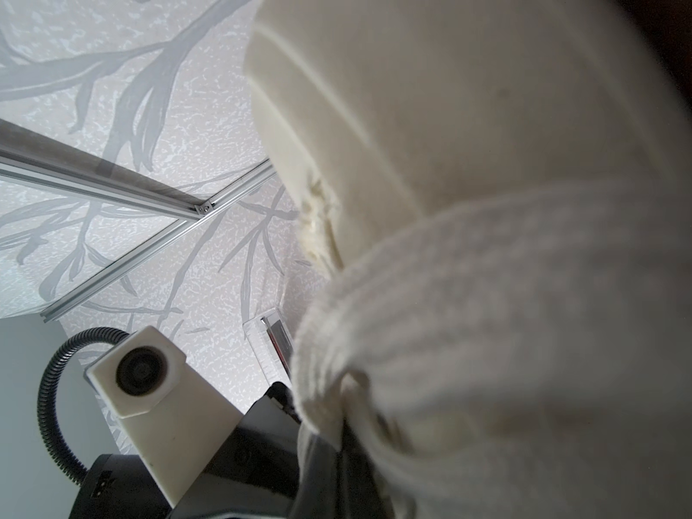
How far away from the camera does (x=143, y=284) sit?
0.81 meters

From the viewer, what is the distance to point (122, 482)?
6.81 inches

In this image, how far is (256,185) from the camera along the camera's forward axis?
0.77 m

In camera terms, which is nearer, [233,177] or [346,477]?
[346,477]

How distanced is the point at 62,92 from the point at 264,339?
0.52 meters

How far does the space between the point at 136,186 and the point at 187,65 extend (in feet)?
0.92

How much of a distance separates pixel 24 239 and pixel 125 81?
1.292ft

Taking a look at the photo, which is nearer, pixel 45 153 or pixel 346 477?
pixel 346 477

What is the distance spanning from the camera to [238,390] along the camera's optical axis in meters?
0.80

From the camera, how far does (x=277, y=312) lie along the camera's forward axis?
0.77m

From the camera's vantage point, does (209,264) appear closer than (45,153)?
No

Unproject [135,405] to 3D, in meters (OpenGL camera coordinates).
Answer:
(-0.100, -0.065, -0.134)

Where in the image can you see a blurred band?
[491, 314]

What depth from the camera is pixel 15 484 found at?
23.71 inches

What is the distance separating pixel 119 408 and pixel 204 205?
0.72m

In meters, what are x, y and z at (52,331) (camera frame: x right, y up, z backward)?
(-0.846, -0.195, -0.804)

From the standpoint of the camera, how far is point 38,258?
0.59m

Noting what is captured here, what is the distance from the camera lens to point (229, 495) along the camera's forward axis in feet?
0.37
